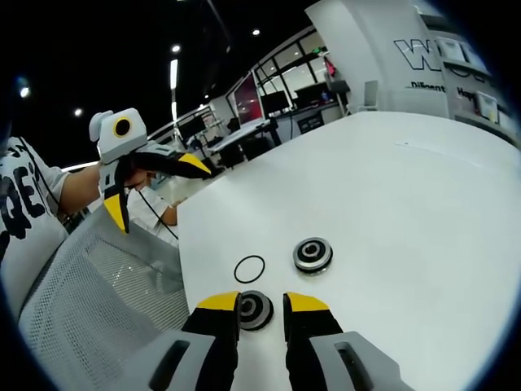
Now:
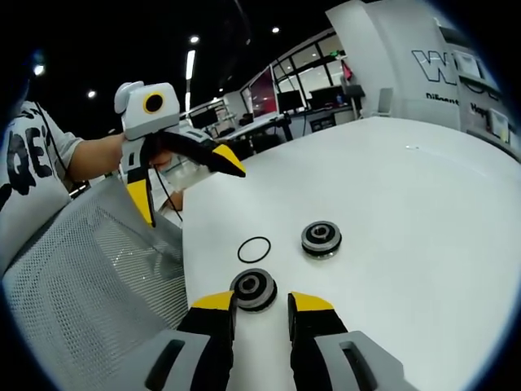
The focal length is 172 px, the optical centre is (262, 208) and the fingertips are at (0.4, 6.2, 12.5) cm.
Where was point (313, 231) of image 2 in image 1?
[304, 250]
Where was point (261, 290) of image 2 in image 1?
[258, 311]
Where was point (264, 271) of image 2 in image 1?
[260, 293]
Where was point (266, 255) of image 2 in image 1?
[261, 274]
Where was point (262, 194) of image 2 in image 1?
[254, 205]
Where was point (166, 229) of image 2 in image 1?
[161, 248]
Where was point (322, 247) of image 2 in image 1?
[314, 265]
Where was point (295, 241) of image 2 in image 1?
[289, 258]
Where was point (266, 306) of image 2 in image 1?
[264, 325]
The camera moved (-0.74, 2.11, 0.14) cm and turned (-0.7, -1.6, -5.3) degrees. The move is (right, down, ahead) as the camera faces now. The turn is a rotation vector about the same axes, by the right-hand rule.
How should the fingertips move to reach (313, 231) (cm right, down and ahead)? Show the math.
Same point in image 1: (304, 250)
Lens distortion: small
Corrected for the turn = (304, 250) rotated by (0.7, 1.6, 5.3) degrees = (305, 252)
Shift in y = 252 - 231 = 21 px
Pixels from centre = 252 - 208 = 44 px
Depth = (focal length * move down - pixels from centre * move ahead) / shift = (172 * 2.11 - 44 * 0.14) / 21 = (362.92 - 6.16) / 21 = 356.76 / 21 = 17.0 cm
Right of the camera: about 5.3 cm
Down from the camera: about 2.4 cm
Offset = (right, down, depth) - fingertips = (5.3, 2.4, 17.0) - (0.4, 6.2, 12.5) = (4.9, -3.8, 4.5) cm
Between the fingers? no
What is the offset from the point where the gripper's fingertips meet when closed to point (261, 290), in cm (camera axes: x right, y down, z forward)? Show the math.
Same point in image 1: (258, 311)
Lens distortion: too large to triangulate
Estimated depth: about 13.4 cm
Right of the camera: about -0.1 cm
Down from the camera: about 7.0 cm
Offset = (right, down, depth) - fingertips = (-0.1, 7.0, 13.4) - (0.4, 6.2, 12.5) = (-0.5, 0.8, 0.9) cm
Between the fingers? maybe
